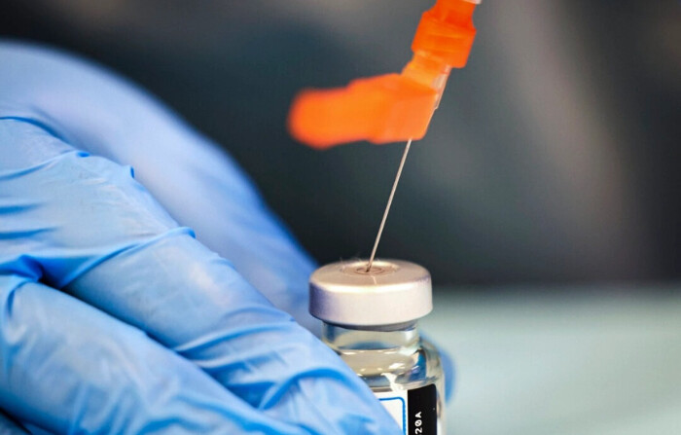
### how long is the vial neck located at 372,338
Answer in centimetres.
1.1 cm

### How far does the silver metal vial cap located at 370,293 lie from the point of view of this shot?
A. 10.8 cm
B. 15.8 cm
A

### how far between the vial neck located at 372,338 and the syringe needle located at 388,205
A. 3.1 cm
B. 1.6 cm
B

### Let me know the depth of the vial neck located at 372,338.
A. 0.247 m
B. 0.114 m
B

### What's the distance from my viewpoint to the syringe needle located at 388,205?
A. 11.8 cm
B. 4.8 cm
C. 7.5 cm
A

